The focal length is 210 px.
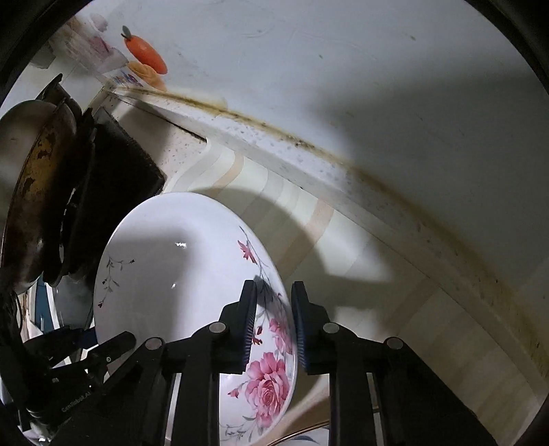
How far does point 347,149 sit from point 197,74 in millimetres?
113

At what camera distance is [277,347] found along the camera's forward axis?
10.1 cm

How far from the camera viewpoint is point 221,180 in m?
0.16

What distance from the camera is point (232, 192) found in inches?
6.16

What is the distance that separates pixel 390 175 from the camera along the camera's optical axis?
0.275ft

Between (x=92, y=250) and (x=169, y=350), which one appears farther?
(x=92, y=250)

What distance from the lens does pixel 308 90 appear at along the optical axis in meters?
0.07

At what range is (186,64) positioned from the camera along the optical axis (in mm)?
100

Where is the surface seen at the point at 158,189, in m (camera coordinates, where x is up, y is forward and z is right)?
(0.045, 0.192, -0.118)

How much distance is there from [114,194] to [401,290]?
1.051ft

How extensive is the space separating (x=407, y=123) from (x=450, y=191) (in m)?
0.03

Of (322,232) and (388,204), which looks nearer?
(388,204)

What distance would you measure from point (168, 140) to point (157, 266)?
0.15 m

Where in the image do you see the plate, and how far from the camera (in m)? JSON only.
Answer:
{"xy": [171, 274], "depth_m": 0.157}

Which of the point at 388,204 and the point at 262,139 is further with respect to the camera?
the point at 262,139

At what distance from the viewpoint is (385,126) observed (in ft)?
0.21

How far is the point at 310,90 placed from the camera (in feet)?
0.24

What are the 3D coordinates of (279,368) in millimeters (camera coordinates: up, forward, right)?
(-73, 97, 4)

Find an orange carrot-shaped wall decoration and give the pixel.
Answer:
[146,55]
